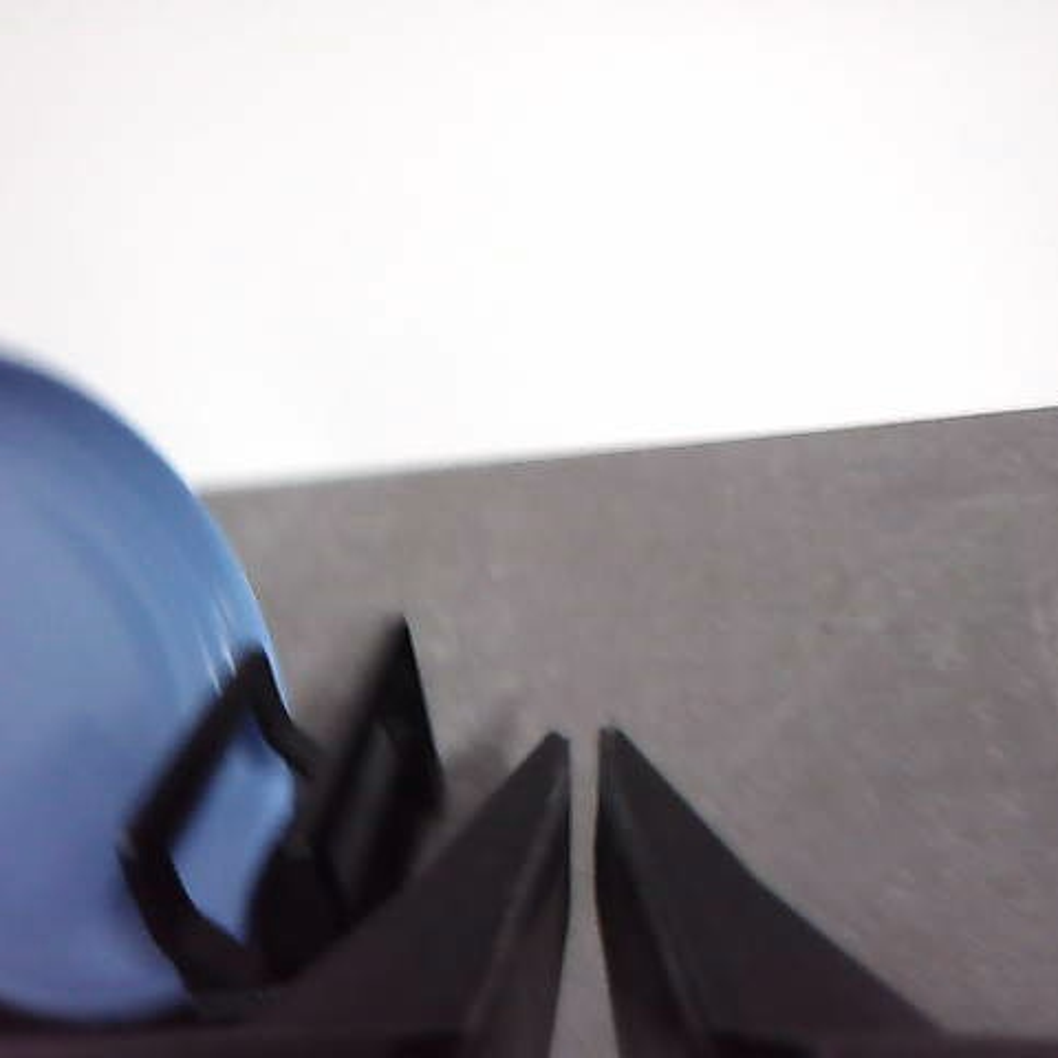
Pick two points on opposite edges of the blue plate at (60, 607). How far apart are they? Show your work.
Physical size ≈ 19.3 cm
Opposite edges: (62, 384), (62, 1015)
Apparent size = 1015 − 384 = 631 px
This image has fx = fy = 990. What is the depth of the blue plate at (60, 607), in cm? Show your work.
Distance from the camera = focal length × physical size / apparent size = 990 × 19.3 / 631 = 30.3 cm
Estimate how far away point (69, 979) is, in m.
0.274
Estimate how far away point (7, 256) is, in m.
0.713
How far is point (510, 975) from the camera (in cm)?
7.8
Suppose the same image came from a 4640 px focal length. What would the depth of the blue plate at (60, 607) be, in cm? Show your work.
Distance from the camera = focal length × physical size / apparent size = 4640 × 19.3 / 631 = 141.9 cm
